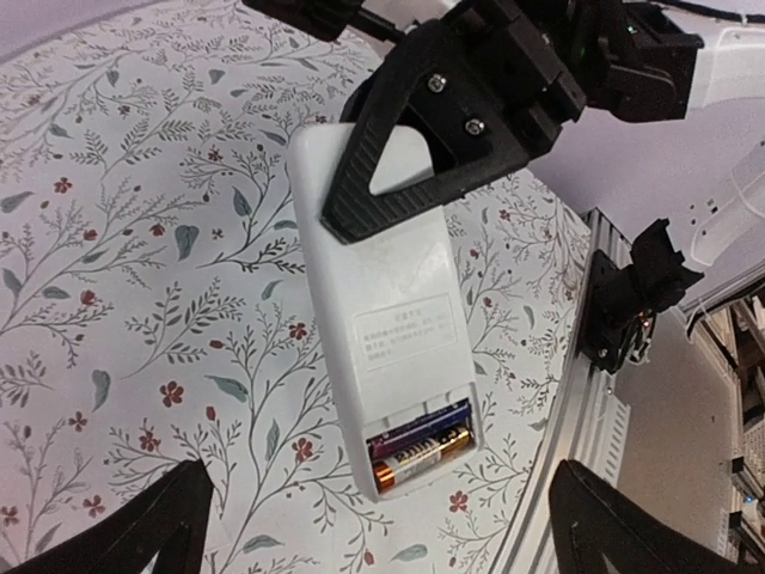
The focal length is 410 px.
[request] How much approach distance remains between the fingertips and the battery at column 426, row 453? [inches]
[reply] About 1.3 inches
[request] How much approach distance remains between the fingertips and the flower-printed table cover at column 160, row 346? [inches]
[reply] About 5.7 inches
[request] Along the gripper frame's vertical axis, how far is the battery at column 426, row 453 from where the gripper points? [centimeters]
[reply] Down: 2.5 centimeters
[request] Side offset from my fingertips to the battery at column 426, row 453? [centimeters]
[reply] Right: 1.6 centimeters
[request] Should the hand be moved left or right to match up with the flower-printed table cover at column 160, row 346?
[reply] Left
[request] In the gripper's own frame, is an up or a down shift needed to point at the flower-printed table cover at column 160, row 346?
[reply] Down
